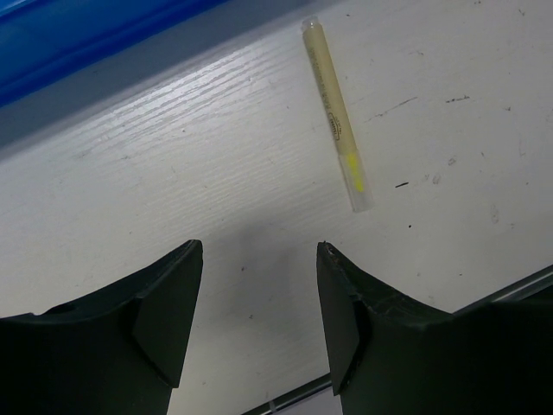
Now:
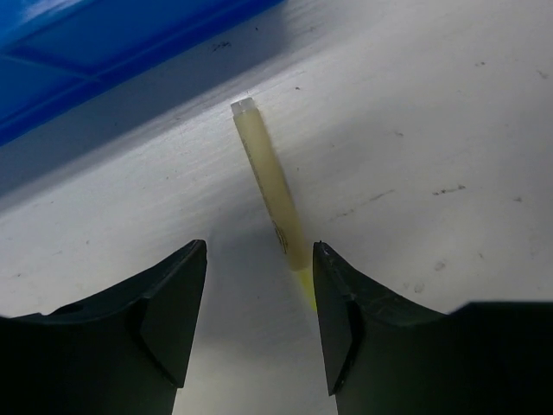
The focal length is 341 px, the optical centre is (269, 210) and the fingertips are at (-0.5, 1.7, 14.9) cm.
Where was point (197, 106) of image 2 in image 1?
[276, 24]
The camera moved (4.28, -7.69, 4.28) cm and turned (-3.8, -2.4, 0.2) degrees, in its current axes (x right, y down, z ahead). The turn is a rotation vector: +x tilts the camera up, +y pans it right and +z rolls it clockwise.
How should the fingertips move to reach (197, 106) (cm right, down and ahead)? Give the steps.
Same point in image 1: (276, 24)
Lens distortion: small
Corrected for the turn = (276, 24) rotated by (3.8, 2.4, -0.2) degrees = (290, -7)
Parallax in y = -7 - 106 = -113 px
Pixels from centre = -7 - 210 = -217 px
Depth = (focal length × move down - pixels from centre × move ahead) / parallax = (341 × (-7.69) - (-217) × 4.28) / (-113) = (-2622.29 - (-928.76)) / (-113) = -1693.53 / (-113) = 15.0 cm
Right of the camera = (x - centre x) × depth / focal length = (197 - 269) × 15.0 / 341 = -3.2 cm
Down from the camera = (y - centre y) × depth / focal length = (106 - 210) × 15.0 / 341 = -4.6 cm
From the fingertips = (right, down, depth) - fingertips = (-3.2, -4.6, 15.0) - (-0.5, 1.7, 14.9) = (-2.7, -6.3, 0.1) cm
Between the fingers? no
